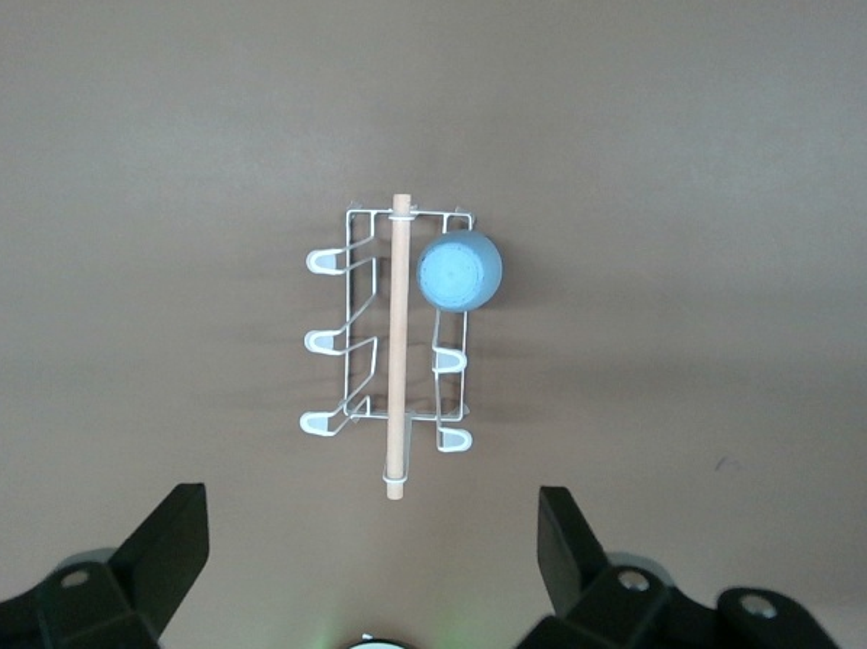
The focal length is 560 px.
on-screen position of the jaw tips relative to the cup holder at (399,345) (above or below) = below
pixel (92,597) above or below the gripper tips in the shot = below
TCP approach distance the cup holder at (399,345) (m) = 0.29
